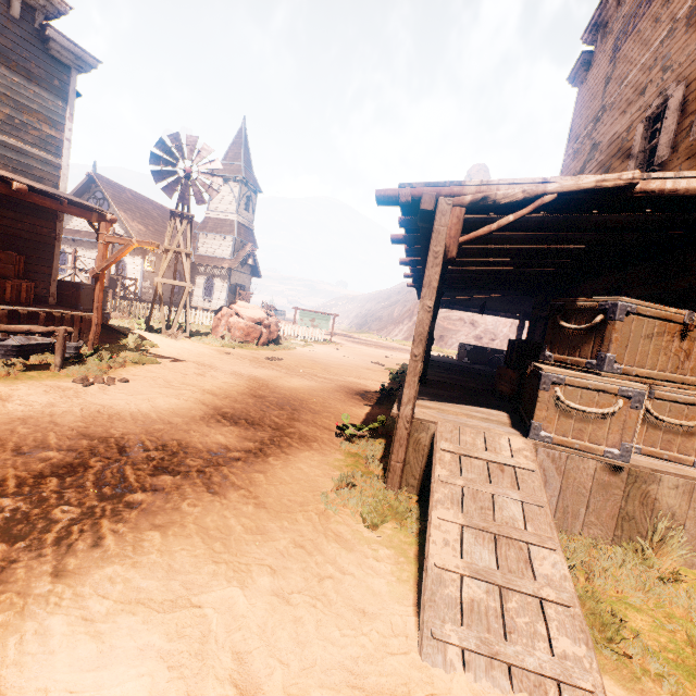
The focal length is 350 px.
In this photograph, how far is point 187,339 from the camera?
15.1 m

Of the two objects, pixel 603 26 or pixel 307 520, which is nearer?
pixel 307 520

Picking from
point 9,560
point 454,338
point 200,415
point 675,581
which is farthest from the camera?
point 454,338

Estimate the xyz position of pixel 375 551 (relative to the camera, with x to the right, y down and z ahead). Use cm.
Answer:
(25, 182, 310)

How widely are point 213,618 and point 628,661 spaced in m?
2.82

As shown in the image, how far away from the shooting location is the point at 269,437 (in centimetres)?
541

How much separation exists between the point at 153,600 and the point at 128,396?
4849mm

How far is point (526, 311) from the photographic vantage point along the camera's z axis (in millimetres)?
16266

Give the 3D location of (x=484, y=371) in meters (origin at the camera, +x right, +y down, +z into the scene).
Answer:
(5.02, 0.86, 12.79)

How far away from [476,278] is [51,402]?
377 inches

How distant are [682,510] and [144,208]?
124 feet

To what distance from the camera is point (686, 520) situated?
3.67 meters

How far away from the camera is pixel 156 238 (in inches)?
1161

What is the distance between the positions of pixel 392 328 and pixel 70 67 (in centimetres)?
4727

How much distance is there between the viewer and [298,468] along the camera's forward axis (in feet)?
14.9

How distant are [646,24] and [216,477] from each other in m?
13.2

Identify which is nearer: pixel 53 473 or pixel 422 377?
pixel 53 473

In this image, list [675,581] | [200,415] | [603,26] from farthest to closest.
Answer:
[603,26], [200,415], [675,581]

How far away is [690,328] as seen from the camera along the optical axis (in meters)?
4.00

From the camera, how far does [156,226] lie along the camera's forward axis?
30859 mm

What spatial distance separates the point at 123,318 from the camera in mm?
18594

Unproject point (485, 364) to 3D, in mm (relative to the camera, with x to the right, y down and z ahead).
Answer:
(6356, 779, 16078)
